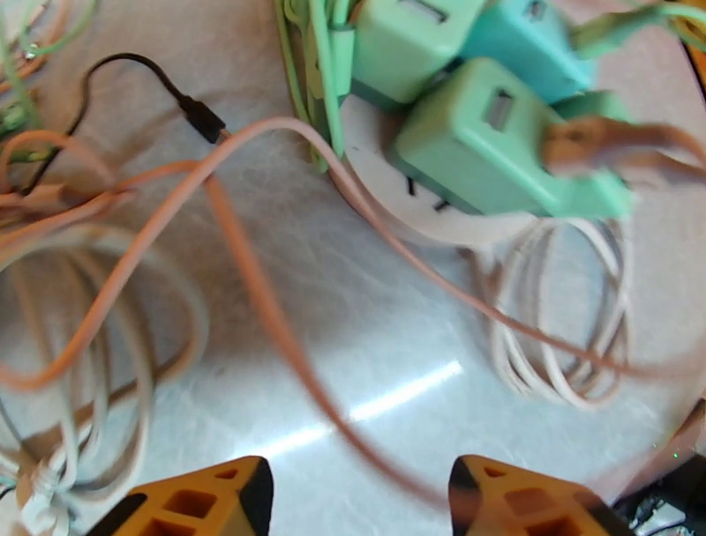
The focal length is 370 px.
the round socket at pixel (379, 189) camera distance: 0.12 metres
depth of the green plug at pixel (476, 154): 0.08 metres
depth at the spot at (443, 198): 0.12 metres
the spot at (426, 478) depth: 0.16 metres
